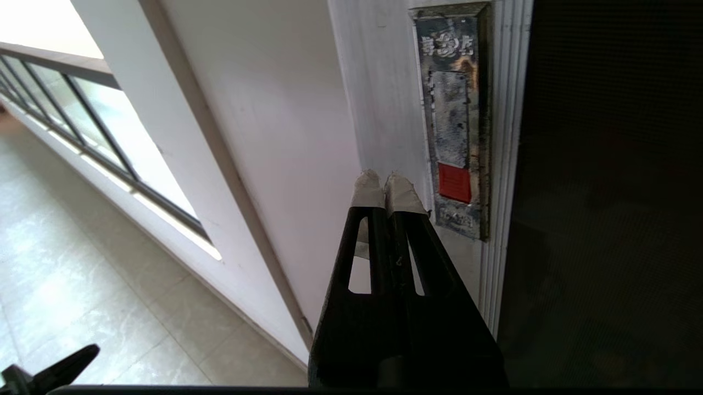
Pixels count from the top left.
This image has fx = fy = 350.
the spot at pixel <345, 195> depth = 58.2 centimetres.
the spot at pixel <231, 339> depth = 175.4 centimetres.
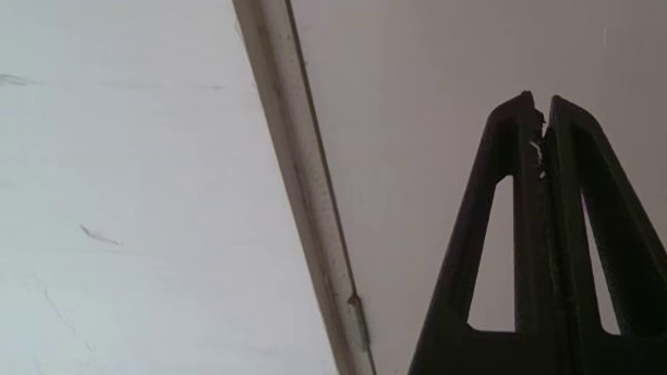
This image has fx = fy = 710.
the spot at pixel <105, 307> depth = 92.9 centimetres.
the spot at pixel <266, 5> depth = 60.9 centimetres.
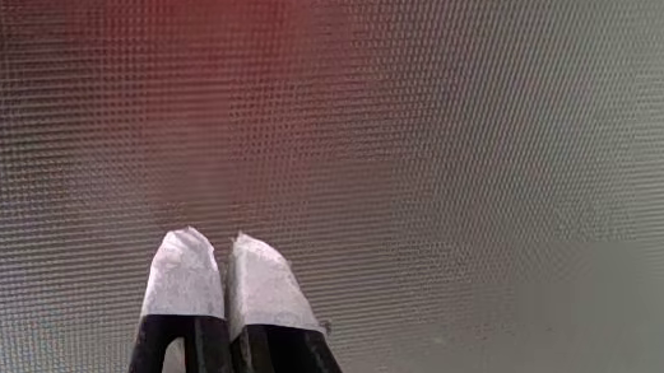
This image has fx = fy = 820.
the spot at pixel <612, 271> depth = 29.3 centimetres.
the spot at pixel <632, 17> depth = 24.2 centimetres.
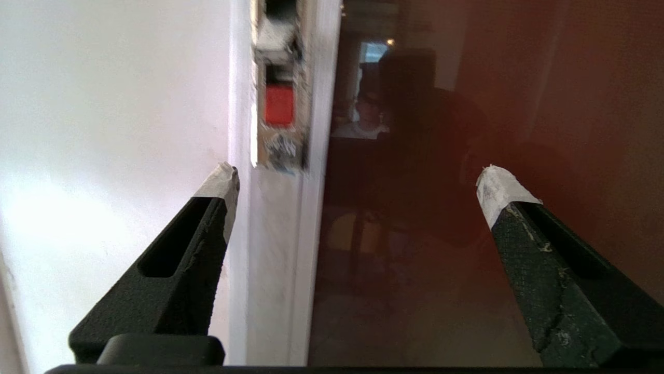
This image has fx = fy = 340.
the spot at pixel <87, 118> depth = 49.6 centimetres.
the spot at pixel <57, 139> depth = 52.0 centimetres.
